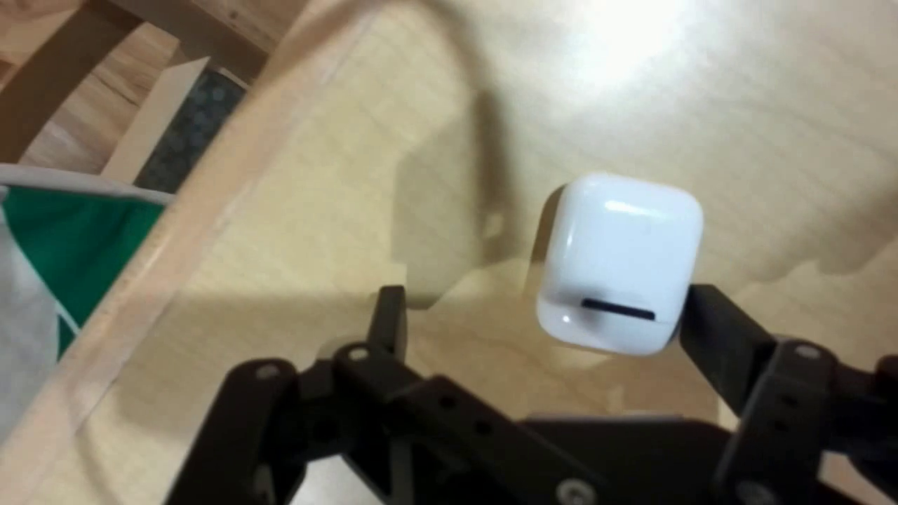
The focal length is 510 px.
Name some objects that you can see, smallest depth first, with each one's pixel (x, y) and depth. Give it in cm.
- white earbud case: [621, 257], 14.7 cm
- green and white fabric: [65, 238], 25.8 cm
- wooden chair: [30, 97], 39.2 cm

